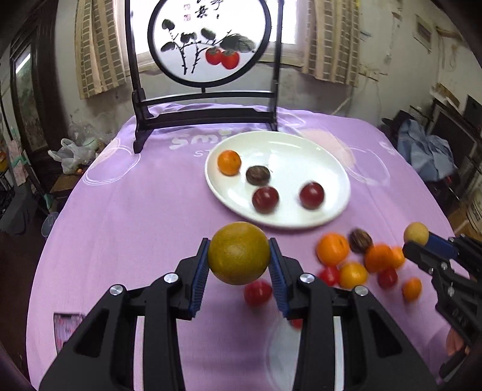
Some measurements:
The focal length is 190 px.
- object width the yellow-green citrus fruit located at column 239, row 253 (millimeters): 36
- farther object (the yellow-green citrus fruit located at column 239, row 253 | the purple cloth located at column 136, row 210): purple cloth
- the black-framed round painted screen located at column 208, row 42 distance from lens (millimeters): 289
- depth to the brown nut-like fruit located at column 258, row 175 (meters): 0.302
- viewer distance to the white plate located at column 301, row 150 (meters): 0.377
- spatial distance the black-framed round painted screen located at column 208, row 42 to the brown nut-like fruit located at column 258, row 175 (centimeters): 31.2
